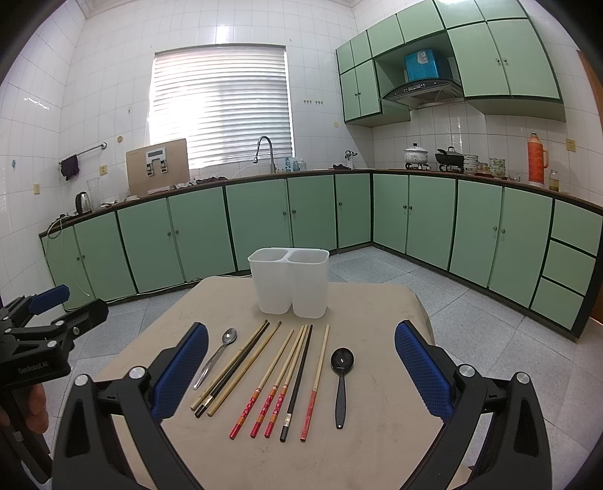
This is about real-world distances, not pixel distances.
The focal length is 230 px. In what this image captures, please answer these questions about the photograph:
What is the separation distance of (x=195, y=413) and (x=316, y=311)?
29.0cm

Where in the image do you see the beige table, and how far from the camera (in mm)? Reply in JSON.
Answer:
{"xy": [377, 407], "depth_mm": 242}

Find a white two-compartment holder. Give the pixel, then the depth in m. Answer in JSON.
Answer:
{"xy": [289, 281], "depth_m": 0.437}

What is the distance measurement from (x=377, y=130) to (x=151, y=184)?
2578mm

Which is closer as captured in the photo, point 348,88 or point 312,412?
point 312,412

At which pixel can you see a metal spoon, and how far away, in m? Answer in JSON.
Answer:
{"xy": [230, 335], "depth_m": 0.403}

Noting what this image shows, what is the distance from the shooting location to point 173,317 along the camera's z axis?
464mm

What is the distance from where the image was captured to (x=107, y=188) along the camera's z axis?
1549mm

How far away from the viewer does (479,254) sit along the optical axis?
1.223 m

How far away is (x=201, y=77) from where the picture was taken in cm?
161.8

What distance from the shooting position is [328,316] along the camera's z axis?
1.490 feet

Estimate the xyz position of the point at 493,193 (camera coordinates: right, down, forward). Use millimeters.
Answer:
(1191, -392, 1025)

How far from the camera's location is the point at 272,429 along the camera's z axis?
0.740 ft

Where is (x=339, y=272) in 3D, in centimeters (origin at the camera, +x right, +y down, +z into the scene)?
(30.2, 12.6, 181.2)

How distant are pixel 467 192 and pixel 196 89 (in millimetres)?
2488

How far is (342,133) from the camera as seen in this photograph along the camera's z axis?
7.924 ft

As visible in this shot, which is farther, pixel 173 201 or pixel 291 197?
pixel 291 197

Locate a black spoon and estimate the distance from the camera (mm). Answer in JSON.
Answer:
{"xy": [341, 381], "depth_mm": 289}

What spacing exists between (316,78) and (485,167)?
79.85 inches

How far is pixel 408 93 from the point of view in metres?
1.438

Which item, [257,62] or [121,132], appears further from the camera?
[257,62]
